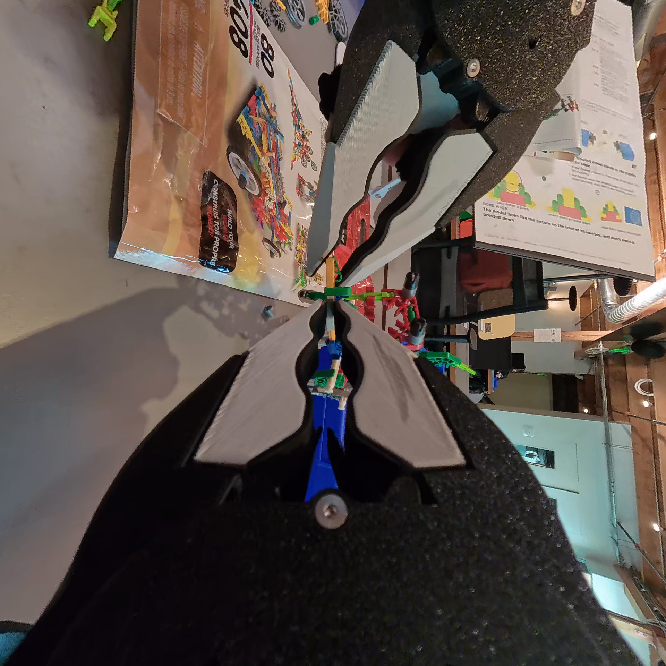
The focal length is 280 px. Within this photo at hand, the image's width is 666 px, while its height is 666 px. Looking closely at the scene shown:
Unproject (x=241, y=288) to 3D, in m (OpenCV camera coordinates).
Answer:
(-0.080, -0.039, 0.244)

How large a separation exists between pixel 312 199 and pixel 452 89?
0.713 feet

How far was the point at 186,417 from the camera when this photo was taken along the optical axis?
0.241ft

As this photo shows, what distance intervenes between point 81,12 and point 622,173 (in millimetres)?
584

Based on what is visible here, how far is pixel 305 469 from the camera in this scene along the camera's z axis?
28.3cm

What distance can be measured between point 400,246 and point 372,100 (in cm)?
6.3

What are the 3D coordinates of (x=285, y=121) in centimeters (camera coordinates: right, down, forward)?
(-4.9, -21.9, 29.0)

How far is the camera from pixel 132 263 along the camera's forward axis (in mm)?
175

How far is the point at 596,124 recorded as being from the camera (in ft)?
1.247

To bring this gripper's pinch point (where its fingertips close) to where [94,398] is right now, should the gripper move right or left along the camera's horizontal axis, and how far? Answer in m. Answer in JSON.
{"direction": "left", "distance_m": 0.135}

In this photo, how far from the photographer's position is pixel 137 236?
0.164 meters

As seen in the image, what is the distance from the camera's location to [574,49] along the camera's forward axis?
11.5 centimetres

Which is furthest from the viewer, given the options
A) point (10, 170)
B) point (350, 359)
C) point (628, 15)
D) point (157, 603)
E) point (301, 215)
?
point (628, 15)

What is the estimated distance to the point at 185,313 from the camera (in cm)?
20.3

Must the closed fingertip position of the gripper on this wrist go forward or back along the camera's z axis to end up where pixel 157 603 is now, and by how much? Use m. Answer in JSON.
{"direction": "back", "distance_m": 0.112}

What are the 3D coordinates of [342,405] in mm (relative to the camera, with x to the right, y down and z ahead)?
(6, 45, 174)

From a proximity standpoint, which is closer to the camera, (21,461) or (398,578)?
(398,578)

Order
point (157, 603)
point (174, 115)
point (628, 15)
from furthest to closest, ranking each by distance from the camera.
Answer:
point (628, 15), point (174, 115), point (157, 603)

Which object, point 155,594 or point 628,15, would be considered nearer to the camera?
point 155,594

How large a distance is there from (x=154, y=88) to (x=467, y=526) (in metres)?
0.258

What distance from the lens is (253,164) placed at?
24.9 centimetres

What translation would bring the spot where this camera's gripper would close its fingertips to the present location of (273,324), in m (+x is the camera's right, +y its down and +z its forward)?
(-0.061, 0.006, 0.129)

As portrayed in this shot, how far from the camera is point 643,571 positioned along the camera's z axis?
4.891 metres

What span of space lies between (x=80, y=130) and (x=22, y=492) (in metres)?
0.189

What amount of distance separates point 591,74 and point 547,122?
138 mm

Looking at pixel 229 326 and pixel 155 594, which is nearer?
pixel 155 594

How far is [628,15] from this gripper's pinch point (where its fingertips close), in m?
0.713
